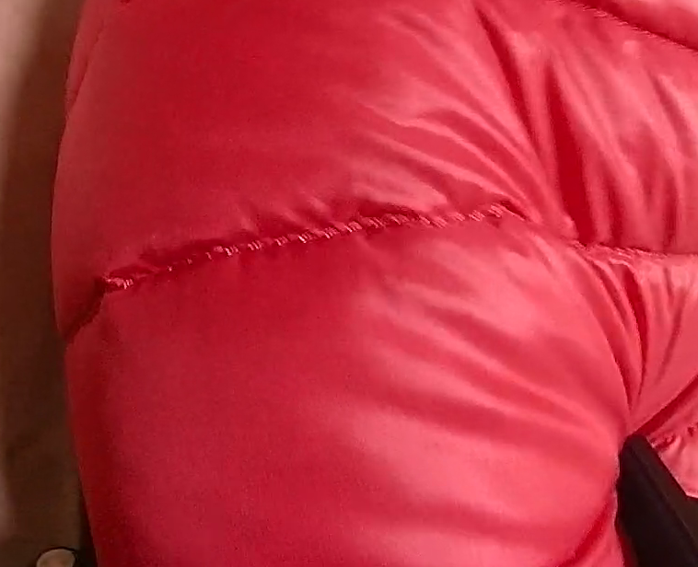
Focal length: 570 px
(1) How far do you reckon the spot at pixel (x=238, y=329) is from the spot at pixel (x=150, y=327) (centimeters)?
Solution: roughly 1.2 cm
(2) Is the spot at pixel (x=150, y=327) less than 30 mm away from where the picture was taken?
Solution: No
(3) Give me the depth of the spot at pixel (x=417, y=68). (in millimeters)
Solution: It's about 62 mm away.
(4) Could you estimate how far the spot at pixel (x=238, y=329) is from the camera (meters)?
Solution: It's 0.061 m away.
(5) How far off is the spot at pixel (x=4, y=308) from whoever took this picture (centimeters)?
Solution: The spot at pixel (x=4, y=308) sits about 10.3 cm away.
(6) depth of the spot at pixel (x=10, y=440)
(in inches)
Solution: Looks like 3.8 in.
